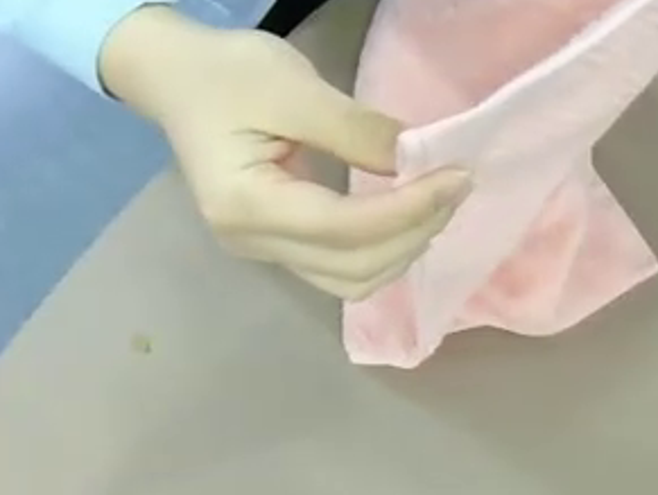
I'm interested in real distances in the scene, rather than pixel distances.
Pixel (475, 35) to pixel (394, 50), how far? 2.8 in
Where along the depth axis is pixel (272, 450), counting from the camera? 23.5 in
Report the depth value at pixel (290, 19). 29.4 in
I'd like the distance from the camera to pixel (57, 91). 74.6 in
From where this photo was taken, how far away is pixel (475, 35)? 22.4 in
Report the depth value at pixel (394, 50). 24.3 in
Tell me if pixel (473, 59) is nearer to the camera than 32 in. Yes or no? yes
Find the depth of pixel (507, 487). 21.9 in
